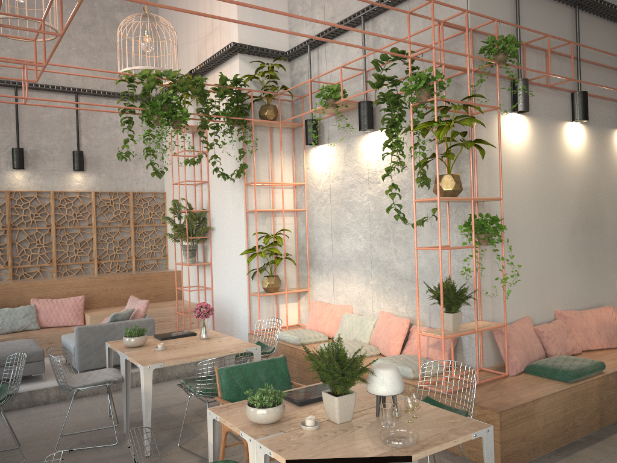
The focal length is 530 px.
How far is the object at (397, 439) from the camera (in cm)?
293.9
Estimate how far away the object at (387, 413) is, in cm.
318.0
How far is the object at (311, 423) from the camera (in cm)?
320.4
